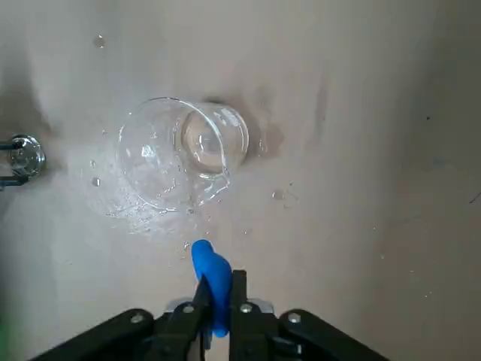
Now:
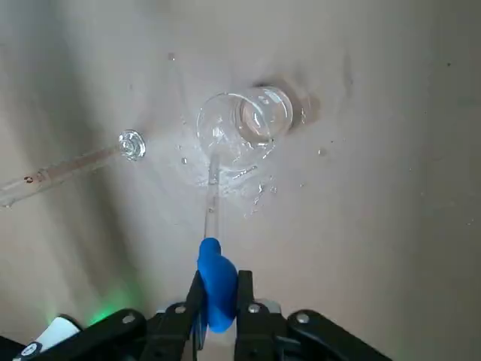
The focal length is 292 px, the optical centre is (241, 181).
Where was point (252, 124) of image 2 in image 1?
[196, 149]
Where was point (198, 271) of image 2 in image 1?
on the gripper
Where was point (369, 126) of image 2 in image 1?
[336, 173]
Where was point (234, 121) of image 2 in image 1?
[173, 141]
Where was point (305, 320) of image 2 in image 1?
on the gripper
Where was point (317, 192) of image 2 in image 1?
[264, 242]
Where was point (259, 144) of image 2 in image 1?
[202, 176]
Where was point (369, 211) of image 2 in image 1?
[322, 272]
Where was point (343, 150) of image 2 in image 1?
[302, 197]
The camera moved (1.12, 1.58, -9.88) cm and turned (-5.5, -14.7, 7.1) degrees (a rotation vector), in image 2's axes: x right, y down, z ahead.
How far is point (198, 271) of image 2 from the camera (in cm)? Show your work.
Same point in image 1: it moves with the camera, so can't triangulate
Depth: about 14.2 cm
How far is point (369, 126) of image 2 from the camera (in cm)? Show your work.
Same point in image 1: (336, 173)
Lens distortion: small
With the camera's turn undone = (336, 173) rotated by (5.5, 14.7, -7.1) degrees = (426, 123)
Parallax in x = 426 - 369 = 57 px
Pixels from centre = 426 - 241 = 185 px
Depth = (focal length * move right - pixels from centre * move ahead) / parallax = (292 * 1.12 - 185 * (-9.88)) / 57 = (327.04 - (-1827.8)) / 57 = 2154.84 / 57 = 37.8 cm
